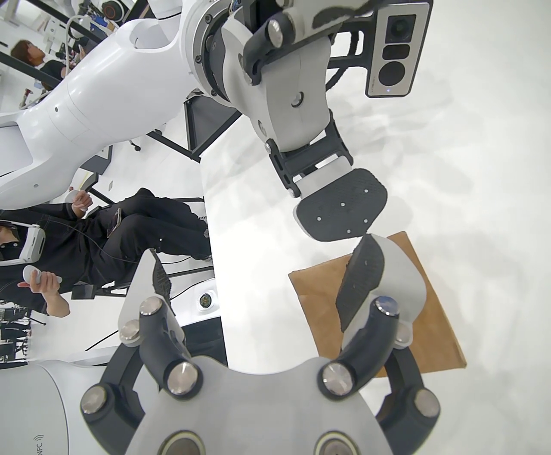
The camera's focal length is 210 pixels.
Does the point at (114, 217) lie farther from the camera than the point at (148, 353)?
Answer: Yes.
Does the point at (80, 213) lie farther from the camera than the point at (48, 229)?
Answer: Yes.
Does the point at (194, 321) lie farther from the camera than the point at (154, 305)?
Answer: Yes.
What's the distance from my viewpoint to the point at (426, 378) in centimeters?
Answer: The image puts the point at (426, 378) at a depth of 16.9 cm.
